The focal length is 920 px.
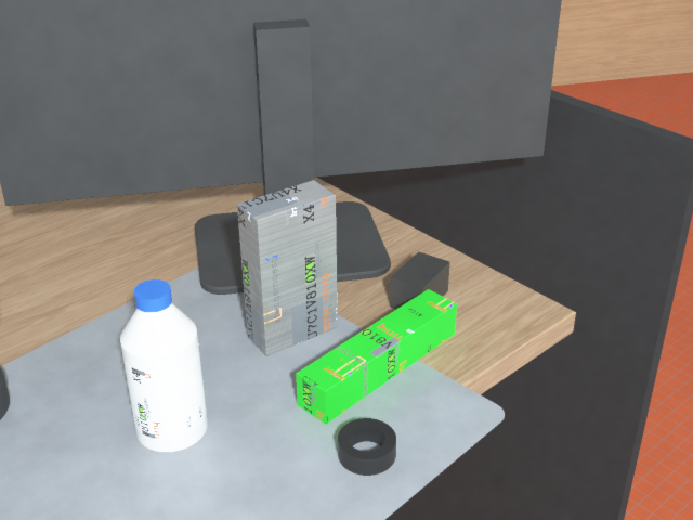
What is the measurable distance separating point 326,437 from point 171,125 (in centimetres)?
38.4

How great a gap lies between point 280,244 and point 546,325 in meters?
0.30

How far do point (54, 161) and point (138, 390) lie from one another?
326mm

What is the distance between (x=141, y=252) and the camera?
1.10m

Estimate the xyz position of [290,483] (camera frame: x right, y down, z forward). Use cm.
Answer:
(-4.8, 19.1, 78.8)

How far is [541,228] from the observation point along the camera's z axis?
124.2 centimetres

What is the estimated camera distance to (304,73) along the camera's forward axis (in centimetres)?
96.4

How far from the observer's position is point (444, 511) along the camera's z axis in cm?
167.8

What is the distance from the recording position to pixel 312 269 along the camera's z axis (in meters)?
0.92

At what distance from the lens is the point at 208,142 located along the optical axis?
1014 mm

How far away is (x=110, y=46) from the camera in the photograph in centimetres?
93.8

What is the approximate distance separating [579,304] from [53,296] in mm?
675

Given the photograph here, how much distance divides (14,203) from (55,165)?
6.5 centimetres

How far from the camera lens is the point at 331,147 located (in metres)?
1.05

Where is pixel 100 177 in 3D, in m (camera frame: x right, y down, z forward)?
(-0.270, -0.091, 1.012)

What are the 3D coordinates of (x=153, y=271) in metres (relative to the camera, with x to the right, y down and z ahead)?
(-0.224, 0.013, 1.070)

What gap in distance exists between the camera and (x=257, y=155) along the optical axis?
3.390ft

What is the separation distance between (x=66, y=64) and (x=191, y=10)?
0.14 metres
